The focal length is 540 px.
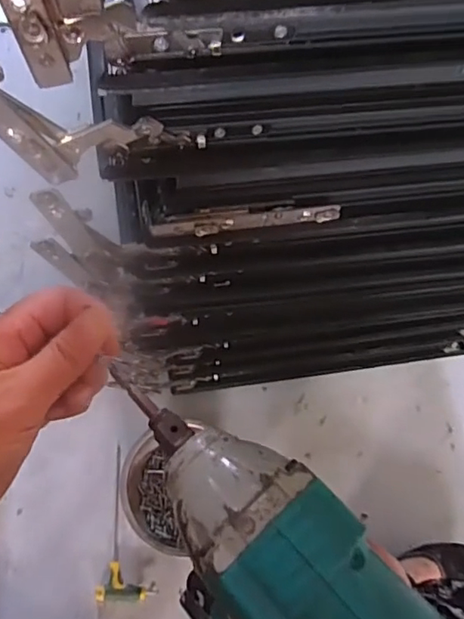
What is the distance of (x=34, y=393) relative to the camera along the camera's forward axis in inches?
9.76

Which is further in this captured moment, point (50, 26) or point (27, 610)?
point (27, 610)

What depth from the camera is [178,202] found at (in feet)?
1.277

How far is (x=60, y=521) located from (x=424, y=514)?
563 millimetres

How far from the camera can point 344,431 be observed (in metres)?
0.939

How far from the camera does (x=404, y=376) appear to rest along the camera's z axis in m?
0.993

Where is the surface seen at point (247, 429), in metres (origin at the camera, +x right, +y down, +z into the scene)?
(0.018, 0.189, 0.891)

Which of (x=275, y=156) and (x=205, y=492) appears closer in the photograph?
(x=205, y=492)

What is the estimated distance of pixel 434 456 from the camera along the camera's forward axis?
95.0 cm

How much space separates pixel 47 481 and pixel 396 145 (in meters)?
0.692

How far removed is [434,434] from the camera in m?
0.965

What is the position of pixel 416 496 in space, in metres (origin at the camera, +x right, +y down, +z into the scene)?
(0.282, 0.290, 0.924)

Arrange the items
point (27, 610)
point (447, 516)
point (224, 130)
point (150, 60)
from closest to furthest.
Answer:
point (150, 60)
point (224, 130)
point (27, 610)
point (447, 516)

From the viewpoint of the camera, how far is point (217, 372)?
32.02 inches

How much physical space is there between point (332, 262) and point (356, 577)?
0.364 m

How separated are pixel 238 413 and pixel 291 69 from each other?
0.655 meters

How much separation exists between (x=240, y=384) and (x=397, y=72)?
60.5cm

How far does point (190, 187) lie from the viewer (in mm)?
384

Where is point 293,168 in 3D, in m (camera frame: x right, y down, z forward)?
(0.042, -0.102, 0.390)

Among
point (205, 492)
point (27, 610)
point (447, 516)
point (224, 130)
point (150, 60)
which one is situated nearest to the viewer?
point (205, 492)

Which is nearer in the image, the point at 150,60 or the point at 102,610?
the point at 150,60

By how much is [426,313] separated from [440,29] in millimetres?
448

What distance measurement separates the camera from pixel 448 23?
321mm
